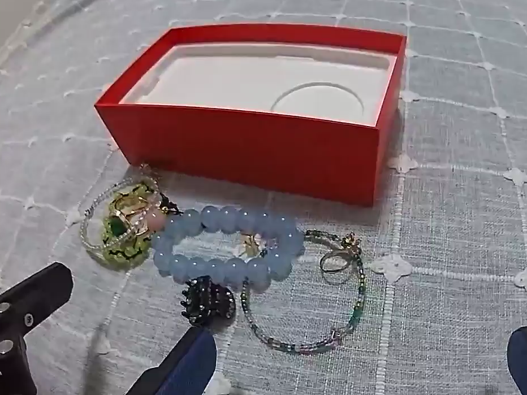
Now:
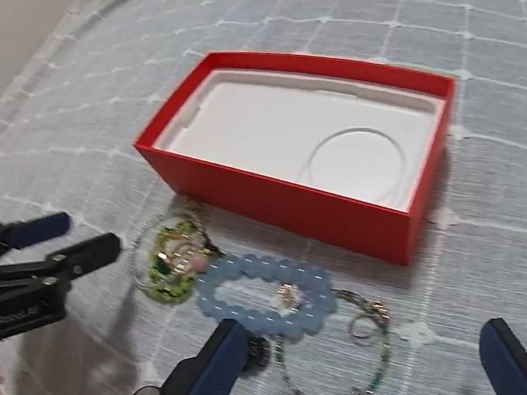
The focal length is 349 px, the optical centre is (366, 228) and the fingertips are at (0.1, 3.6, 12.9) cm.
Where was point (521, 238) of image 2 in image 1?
[480, 176]
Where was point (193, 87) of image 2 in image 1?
[153, 60]
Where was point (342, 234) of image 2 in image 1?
[308, 172]
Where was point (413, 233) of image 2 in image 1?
[379, 163]
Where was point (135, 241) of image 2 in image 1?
[88, 210]
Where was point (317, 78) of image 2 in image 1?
[275, 45]
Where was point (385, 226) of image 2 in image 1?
[354, 153]
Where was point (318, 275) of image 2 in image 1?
[284, 218]
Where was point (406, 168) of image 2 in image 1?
[366, 111]
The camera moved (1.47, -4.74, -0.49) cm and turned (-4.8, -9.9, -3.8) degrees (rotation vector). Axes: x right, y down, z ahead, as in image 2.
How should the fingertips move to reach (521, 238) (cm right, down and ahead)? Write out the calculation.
Match in image 1: (480, 176)
Lens distortion: significant, but it mostly cancels in the depth
With the camera's turn undone = (480, 176) rotated by (4.8, 9.9, 3.8) degrees = (559, 151)
Parallax in y = 151 − 238 = -87 px
Pixels from centre = 151 − 228 = -77 px
Depth = (focal length × move down − pixels from centre × move ahead) / parallax = (349 × (-4.74) − (-77) × (-0.49)) / (-87) = (-1654.26 − 37.73) / (-87) = -1691.99 / (-87) = 19.4 cm
Right of the camera ≈ 9.2 cm
Down from the camera ≈ 0.6 cm
Offset = (right, down, depth) − fingertips = (9.2, 0.6, 19.4) − (0.1, 3.6, 12.9) = (9.1, -3.0, 6.5) cm
Between the fingers? no
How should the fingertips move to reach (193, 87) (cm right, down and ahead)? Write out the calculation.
Match in image 1: (153, 60)
Lens distortion: too large to triangulate
Depth ≈ 21.4 cm
Right of the camera ≈ -12.5 cm
Down from the camera ≈ -10.2 cm
Offset = (right, down, depth) − fingertips = (-12.5, -10.2, 21.4) − (0.1, 3.6, 12.9) = (-12.6, -13.8, 8.5) cm
Between the fingers? no
